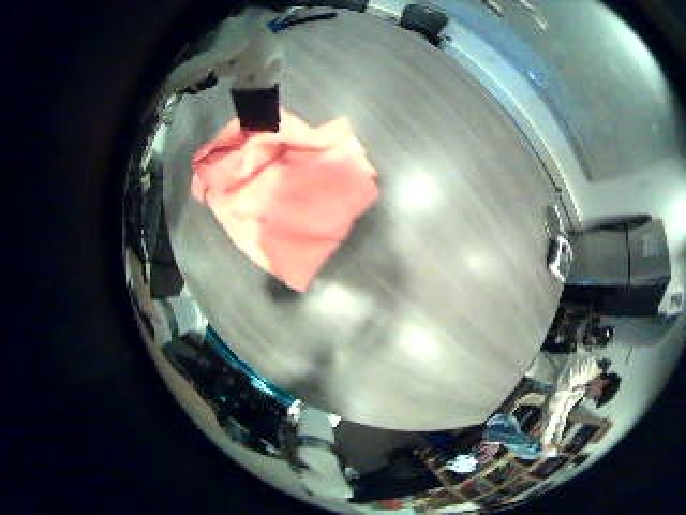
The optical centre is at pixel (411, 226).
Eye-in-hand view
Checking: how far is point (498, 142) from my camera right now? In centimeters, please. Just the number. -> 50.7
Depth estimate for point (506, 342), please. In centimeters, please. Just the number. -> 38.7
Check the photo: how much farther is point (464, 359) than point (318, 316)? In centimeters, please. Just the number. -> 8.7
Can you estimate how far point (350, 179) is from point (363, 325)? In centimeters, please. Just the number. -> 25.9
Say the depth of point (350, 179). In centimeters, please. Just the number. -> 22.9
